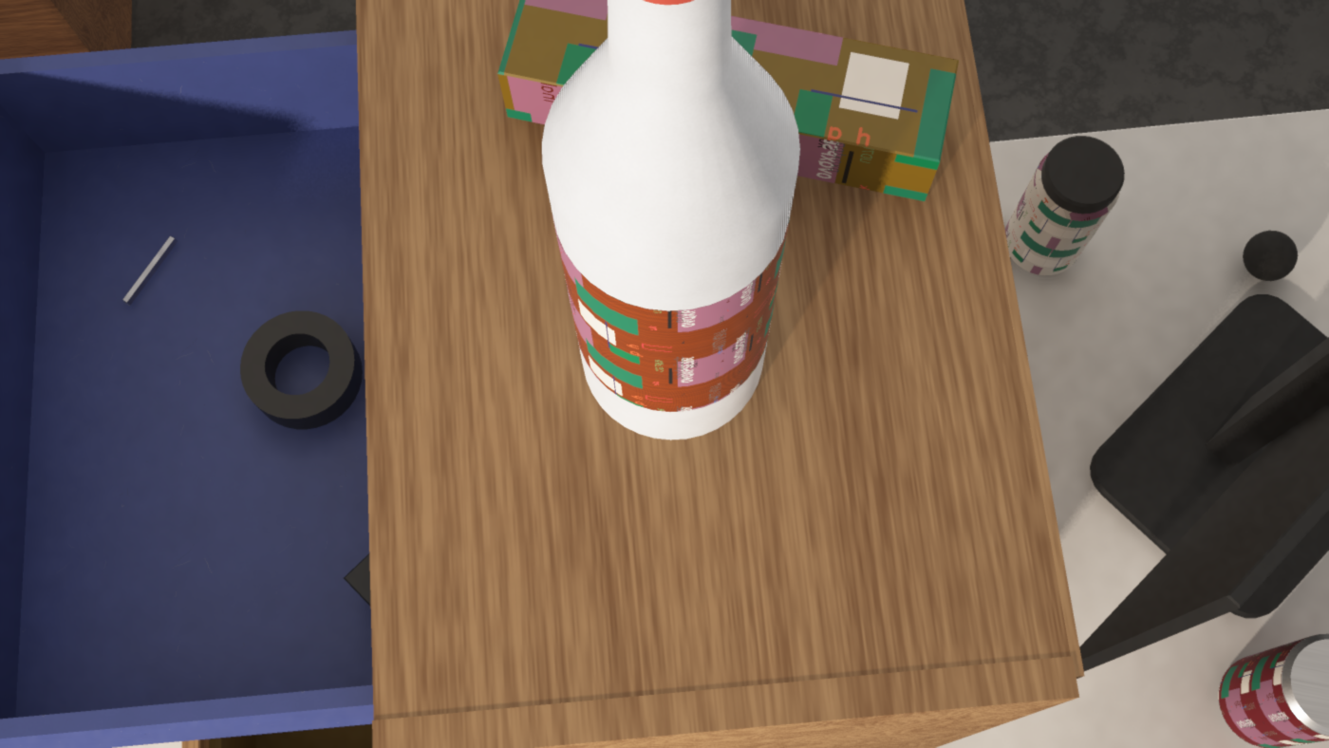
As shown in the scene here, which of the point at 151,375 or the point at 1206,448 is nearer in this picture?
the point at 151,375

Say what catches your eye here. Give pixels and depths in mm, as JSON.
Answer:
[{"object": "jar", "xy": [1064, 204], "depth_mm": 1017}]

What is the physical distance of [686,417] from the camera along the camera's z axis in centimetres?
55.3

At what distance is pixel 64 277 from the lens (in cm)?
73.3

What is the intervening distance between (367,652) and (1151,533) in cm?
63.4

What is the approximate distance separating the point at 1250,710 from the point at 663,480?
593 millimetres

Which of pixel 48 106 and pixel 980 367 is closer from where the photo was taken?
pixel 980 367

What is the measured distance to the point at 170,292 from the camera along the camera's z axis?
28.74 inches

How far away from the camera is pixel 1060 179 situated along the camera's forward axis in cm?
101.6

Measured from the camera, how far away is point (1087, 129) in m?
2.156

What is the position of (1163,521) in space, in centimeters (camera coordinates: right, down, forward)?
(37.3, 11.0, 106.0)

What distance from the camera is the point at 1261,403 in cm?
97.4

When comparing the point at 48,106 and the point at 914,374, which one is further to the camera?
the point at 48,106

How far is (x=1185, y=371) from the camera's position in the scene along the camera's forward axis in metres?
1.097

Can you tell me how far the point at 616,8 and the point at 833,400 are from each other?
0.283 meters

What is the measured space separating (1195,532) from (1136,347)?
0.686 ft

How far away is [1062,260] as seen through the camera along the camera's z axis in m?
1.099

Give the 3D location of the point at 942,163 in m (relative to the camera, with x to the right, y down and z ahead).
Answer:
(0.121, -0.092, 0.620)
